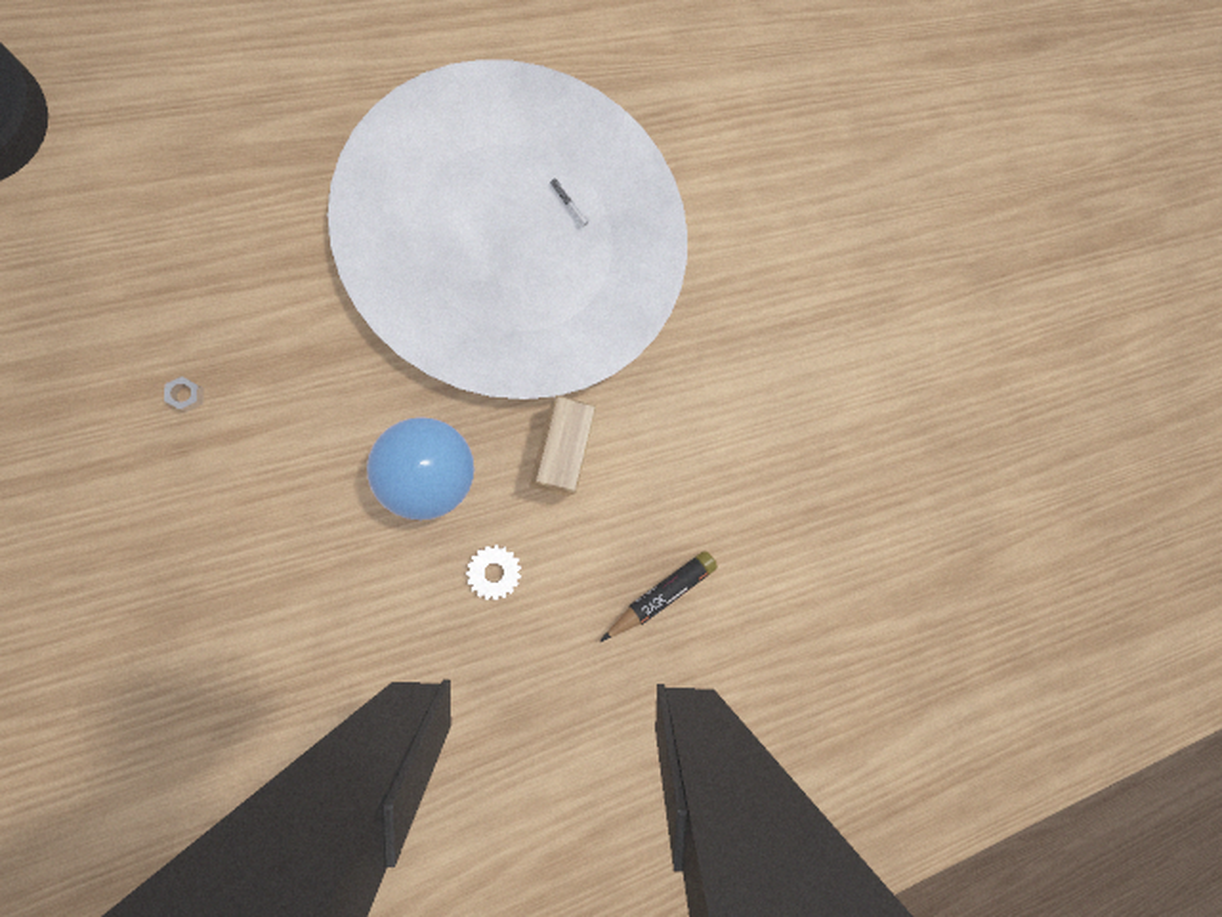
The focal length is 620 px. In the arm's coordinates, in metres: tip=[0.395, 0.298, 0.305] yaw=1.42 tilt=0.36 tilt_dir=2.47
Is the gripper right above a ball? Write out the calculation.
Ball: pixel (421, 469)
Where the gripper would land: (500, 577)
Error right in the image ≈ -0.044 m
Error up in the image ≈ 0.058 m
Image right, in the arm's axes = (cos(yaw), sin(yaw)) = (cos(1.42), sin(1.42)) = (0.150, 0.989)
Image up, in the arm's axes = (-sin(yaw), cos(yaw)) = (-0.989, 0.150)
Move = error right × image right + error up × image up = -0.044 × (0.150, 0.989) + 0.058 × (-0.989, 0.150) = (-0.064, -0.035) m
New position = tip + move = (0.395, 0.298) + (-0.064, -0.035) = (0.331, 0.263) m
Distance to move = √((-0.064)² + (-0.035)²) = 0.073 m
Lined up (within 0.02 m)? 0.073 ≥ 0.02, so no
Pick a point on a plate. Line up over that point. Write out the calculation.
Plate: pixel (499, 232)
Where the gripper would land: (500, 577)
Error right in the image ≈ -0.012 m
Error up in the image ≈ 0.216 m
Image right, in the arm's axes = (cos(yaw), sin(yaw)) = (cos(1.42), sin(1.42)) = (0.150, 0.989)
Image up, in the arm's axes = (-sin(yaw), cos(yaw)) = (-0.989, 0.150)
Move = error right × image right + error up × image up = -0.012 × (0.150, 0.989) + 0.216 × (-0.989, 0.150) = (-0.215, 0.021) m
New position = tip + move = (0.395, 0.298) + (-0.215, 0.021) = (0.180, 0.319) m
Distance to move = √((-0.215)² + 0.021²) = 0.216 m
Already lined up (within 0.02 m)? 0.216 ≥ 0.02, so no
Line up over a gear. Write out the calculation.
Gear: pixel (499, 585)
Where the gripper would land: (500, 577)
Error right in the image ≈ -0.001 m
Error up in the image ≈ -0.004 m
Image right, in the arm's axes = (cos(yaw), sin(yaw)) = (cos(1.42), sin(1.42)) = (0.150, 0.989)
Image up, in the arm's axes = (-sin(yaw), cos(yaw)) = (-0.989, 0.150)
Move = error right × image right + error up × image up = -0.001 × (0.150, 0.989) + (-0.004) × (-0.989, 0.150) = (0.004, -0.002) m
New position = tip + move = (0.395, 0.298) + (0.004, -0.002) = (0.399, 0.296) m
Distance to move = √(0.004² + (-0.002)²) = 0.004 m
Already lined up (within 0.02 m)? 0.004 < 0.02, so yes
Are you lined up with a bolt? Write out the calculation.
Bolt: pixel (569, 205)
Where the gripper would land: (500, 577)
Error right in the image ≈ 0.032 m
Error up in the image ≈ 0.236 m
Image right, in the arm's axes = (cos(yaw), sin(yaw)) = (cos(1.42), sin(1.42)) = (0.150, 0.989)
Image up, in the arm's axes = (-sin(yaw), cos(yaw)) = (-0.989, 0.150)
Move = error right × image right + error up × image up = 0.032 × (0.150, 0.989) + 0.236 × (-0.989, 0.150) = (-0.229, 0.067) m
New position = tip + move = (0.395, 0.298) + (-0.229, 0.067) = (0.166, 0.365) m
Distance to move = √((-0.229)² + 0.067²) = 0.239 m
Lined up (within 0.02 m)? 0.239 ≥ 0.02, so no
